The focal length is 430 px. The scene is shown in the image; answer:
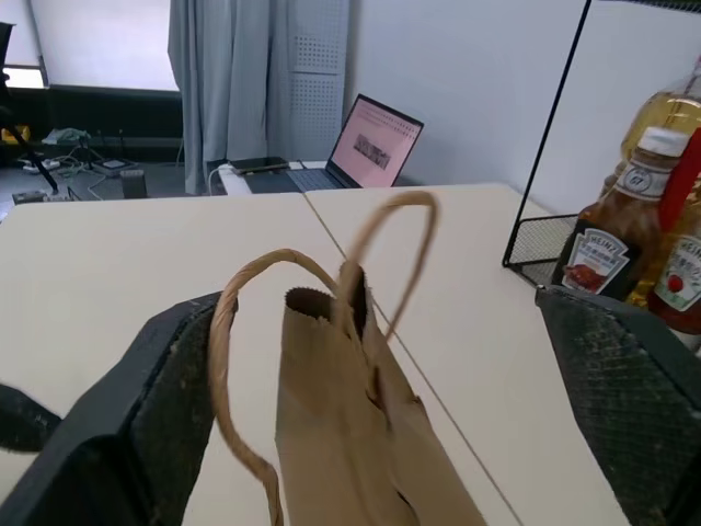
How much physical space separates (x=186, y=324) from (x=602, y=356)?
0.075 m

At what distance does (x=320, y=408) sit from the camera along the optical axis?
0.353ft

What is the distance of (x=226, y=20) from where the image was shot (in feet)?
4.069

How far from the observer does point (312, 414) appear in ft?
0.355

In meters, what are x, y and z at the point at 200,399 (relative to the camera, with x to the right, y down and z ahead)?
(-0.026, 0.025, 0.078)

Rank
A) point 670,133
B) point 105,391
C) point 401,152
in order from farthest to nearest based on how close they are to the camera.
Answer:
point 401,152 > point 670,133 > point 105,391

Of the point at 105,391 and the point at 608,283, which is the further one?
the point at 608,283

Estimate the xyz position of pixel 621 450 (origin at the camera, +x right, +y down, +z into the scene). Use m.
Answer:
(0.047, 0.032, 0.072)

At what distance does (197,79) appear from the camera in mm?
1360

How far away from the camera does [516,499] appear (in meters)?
0.272

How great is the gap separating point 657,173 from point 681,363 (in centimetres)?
39.2

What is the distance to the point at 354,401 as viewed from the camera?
0.106m

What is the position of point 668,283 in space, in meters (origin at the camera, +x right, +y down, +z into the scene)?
(0.313, 0.019, 0.414)

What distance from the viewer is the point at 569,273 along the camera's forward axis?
0.459 metres

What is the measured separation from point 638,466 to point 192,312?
8.0 cm

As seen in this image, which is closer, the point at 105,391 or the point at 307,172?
the point at 105,391

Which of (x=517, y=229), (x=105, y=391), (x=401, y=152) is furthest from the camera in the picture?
(x=401, y=152)

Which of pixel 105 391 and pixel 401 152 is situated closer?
pixel 105 391

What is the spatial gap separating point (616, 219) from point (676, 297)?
94 mm

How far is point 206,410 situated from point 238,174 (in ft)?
3.907

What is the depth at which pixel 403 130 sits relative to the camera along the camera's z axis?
39.97 inches

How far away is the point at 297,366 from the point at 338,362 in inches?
0.45

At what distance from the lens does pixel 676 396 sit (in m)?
0.062
